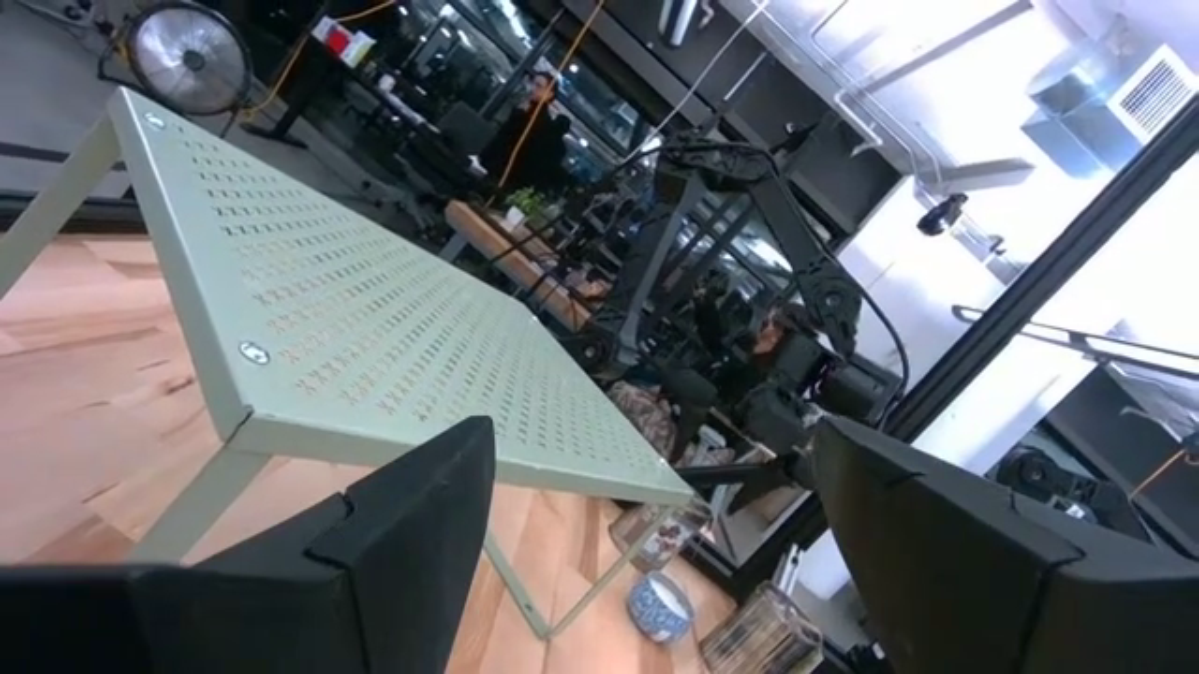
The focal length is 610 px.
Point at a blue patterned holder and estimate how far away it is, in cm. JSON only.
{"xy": [660, 607], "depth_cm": 58.1}
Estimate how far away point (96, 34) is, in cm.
318.4
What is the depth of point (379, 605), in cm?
6.5
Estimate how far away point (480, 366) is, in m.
0.35
